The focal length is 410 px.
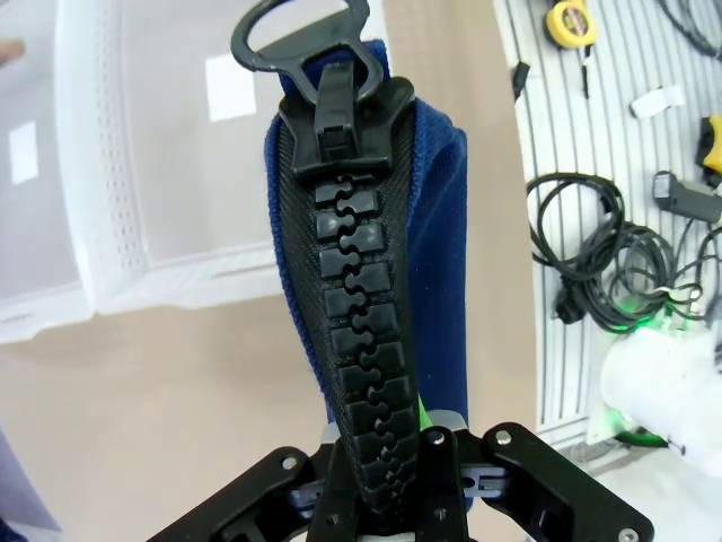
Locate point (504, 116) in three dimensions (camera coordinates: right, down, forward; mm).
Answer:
(113, -129, 300)

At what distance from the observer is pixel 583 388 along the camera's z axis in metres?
0.52

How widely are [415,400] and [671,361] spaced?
0.50 metres

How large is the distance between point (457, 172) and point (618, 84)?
19.28 inches

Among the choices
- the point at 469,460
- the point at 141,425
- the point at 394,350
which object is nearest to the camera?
the point at 394,350

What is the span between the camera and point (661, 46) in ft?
1.35

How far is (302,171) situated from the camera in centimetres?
7.9

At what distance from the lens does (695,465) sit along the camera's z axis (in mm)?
329

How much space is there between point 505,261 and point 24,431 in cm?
53.4

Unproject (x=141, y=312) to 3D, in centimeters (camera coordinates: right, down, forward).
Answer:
(-18.6, 2.9, 30.7)

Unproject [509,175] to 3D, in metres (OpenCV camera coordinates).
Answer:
(0.117, -0.083, 0.310)

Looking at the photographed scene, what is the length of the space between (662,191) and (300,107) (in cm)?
54.7

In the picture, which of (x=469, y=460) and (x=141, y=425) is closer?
(x=469, y=460)

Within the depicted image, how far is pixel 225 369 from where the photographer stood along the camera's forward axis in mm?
324

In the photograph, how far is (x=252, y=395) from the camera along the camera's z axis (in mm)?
332

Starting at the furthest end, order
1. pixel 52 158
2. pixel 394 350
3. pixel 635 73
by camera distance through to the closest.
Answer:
pixel 635 73, pixel 52 158, pixel 394 350

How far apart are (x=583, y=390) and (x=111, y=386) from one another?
1.945 feet

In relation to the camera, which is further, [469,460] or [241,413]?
[241,413]

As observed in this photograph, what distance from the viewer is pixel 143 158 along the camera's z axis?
279mm

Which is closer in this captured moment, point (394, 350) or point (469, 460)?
point (394, 350)

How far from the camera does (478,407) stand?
355 mm

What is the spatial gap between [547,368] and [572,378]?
0.05m

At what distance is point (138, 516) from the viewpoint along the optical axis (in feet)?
1.17
